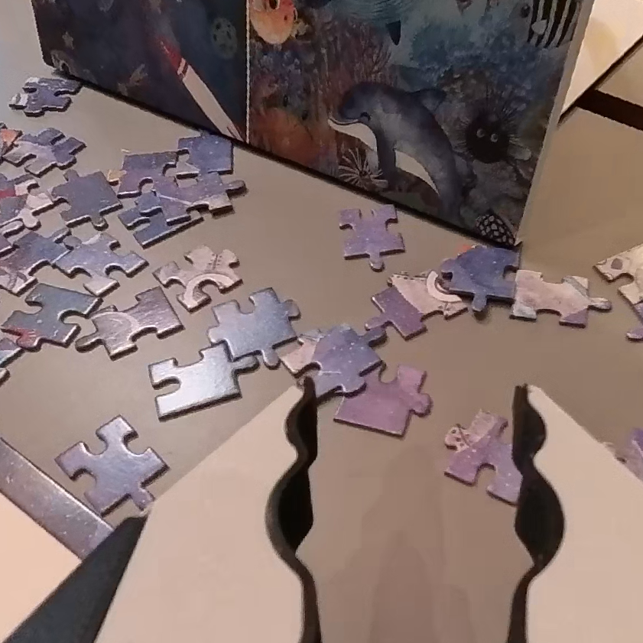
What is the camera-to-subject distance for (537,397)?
0.12 m

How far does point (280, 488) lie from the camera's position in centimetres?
9.7

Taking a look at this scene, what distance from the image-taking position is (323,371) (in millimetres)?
244

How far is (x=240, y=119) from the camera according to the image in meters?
0.35

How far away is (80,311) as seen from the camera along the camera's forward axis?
0.28m

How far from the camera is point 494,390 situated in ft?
0.75

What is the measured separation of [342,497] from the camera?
0.679 feet

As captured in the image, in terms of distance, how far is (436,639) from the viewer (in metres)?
0.17
